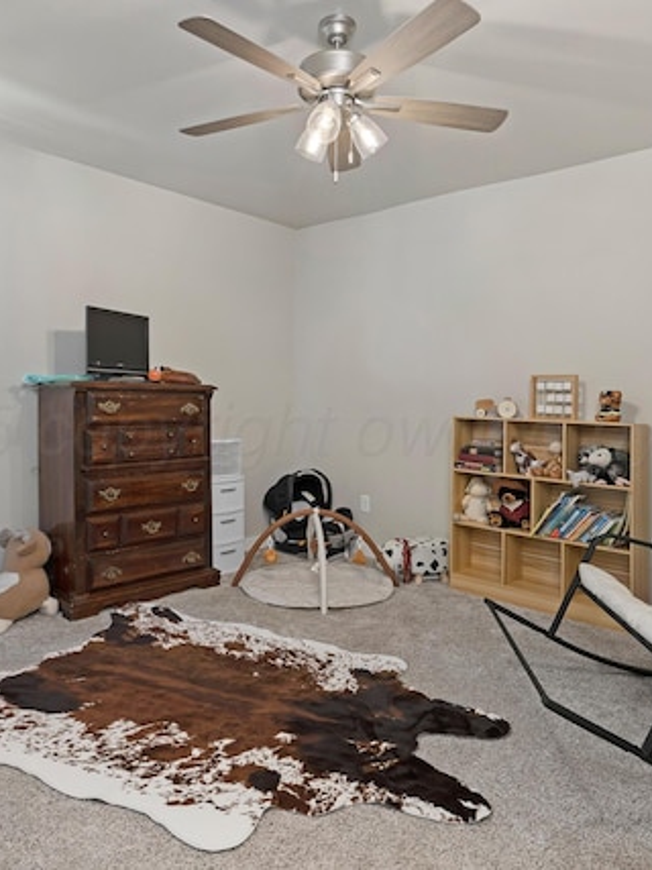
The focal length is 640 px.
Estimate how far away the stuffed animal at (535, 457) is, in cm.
379.7
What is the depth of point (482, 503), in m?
4.05
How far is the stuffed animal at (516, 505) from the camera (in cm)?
389.5
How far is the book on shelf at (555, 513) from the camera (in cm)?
364.6
